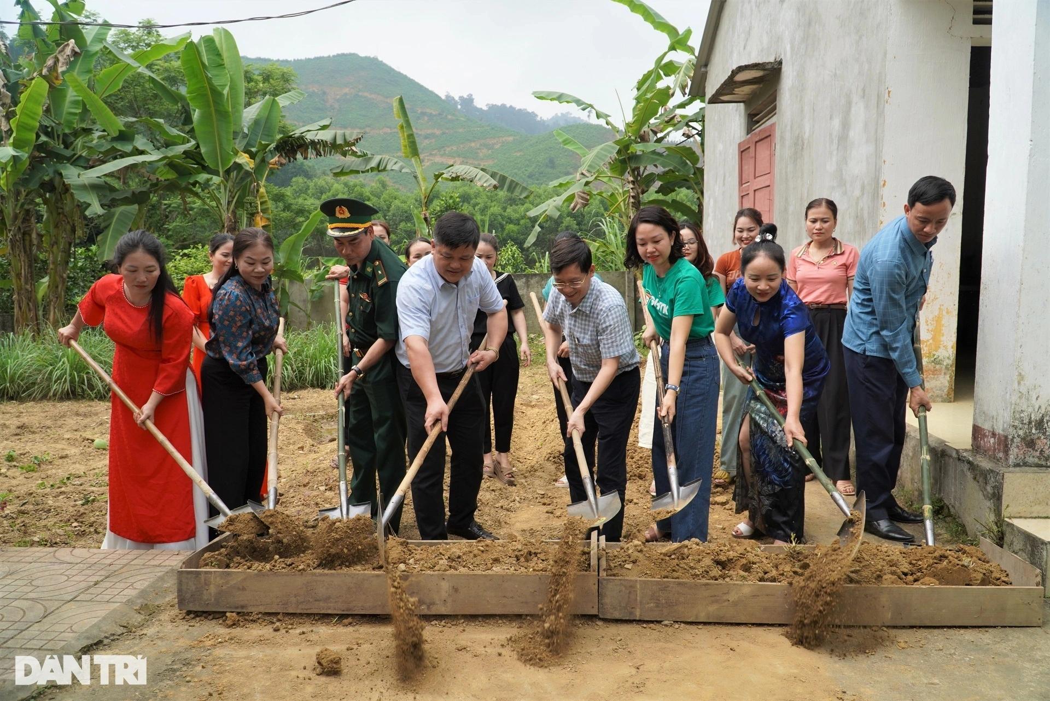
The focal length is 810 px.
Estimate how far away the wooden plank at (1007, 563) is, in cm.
341.0
